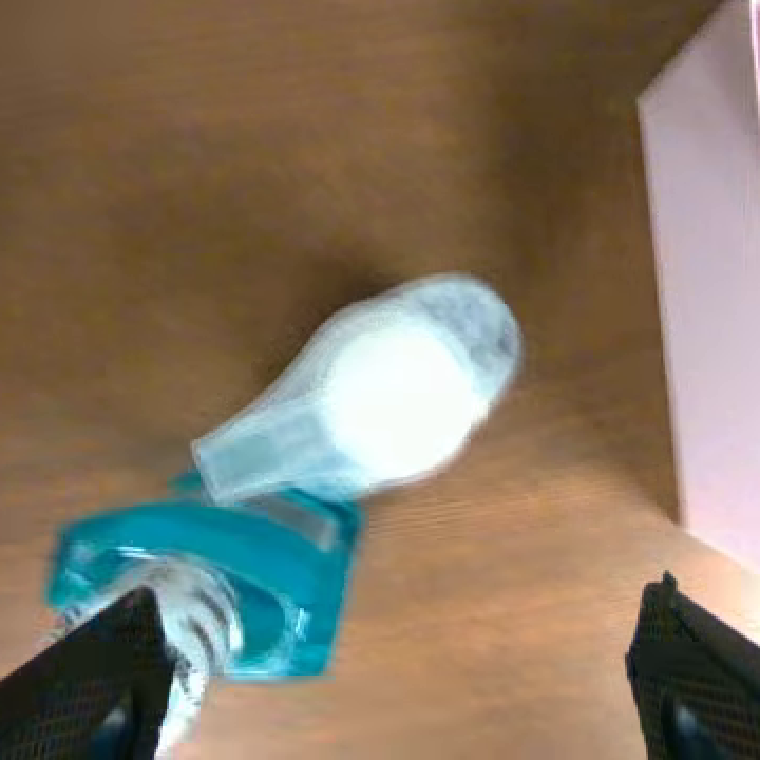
**Question:** Does the teal bottle located at (245, 581) come before or after the image centre in a left-to-right scan?
**Answer:** Before.

**Question:** Suppose this picture is shown in a mirrored, selfie-style preview. Does the teal bottle located at (245, 581) appear on the right or left side of the white-capped pump bottle located at (391, 389)?
**Answer:** Right.

